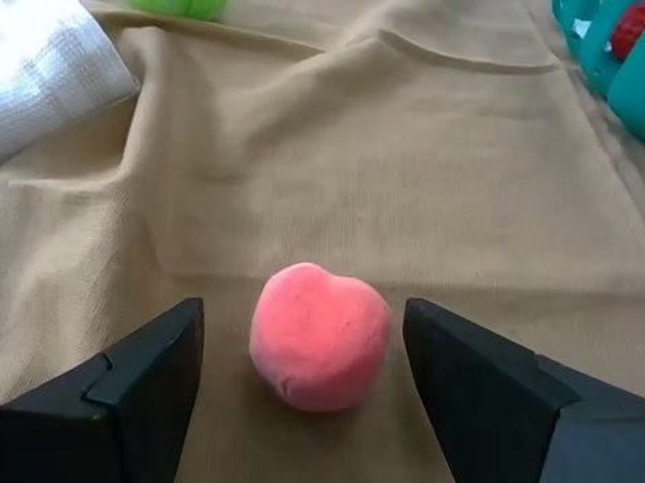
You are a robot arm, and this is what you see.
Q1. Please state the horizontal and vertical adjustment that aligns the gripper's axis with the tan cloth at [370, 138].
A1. Right by 1.0 inches; up by 1.5 inches

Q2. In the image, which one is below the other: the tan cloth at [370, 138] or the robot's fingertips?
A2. The robot's fingertips

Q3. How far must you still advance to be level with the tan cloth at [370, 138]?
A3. Roughly 2.7 inches

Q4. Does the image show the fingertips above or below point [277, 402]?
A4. Above

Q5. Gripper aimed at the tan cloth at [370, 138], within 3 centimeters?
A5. No

